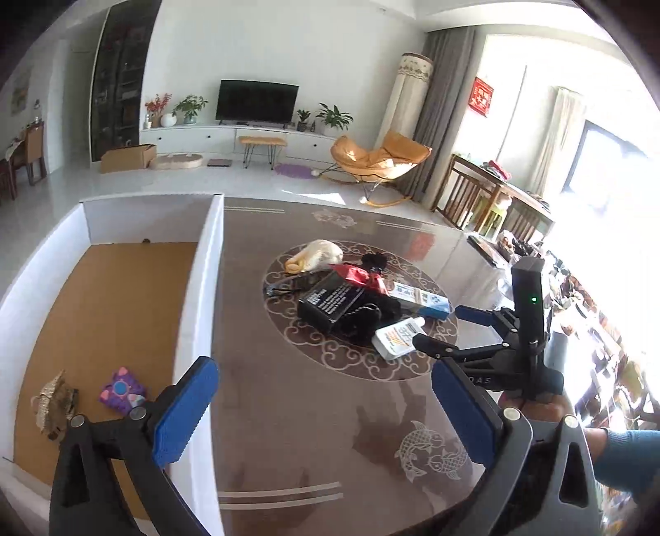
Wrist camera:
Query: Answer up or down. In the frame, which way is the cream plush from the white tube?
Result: up
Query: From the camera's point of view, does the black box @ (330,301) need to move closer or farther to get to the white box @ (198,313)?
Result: closer
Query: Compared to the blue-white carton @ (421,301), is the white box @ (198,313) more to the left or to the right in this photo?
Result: left
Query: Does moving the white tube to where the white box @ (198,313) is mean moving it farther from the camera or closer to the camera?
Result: closer
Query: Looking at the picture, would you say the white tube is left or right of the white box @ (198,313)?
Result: right
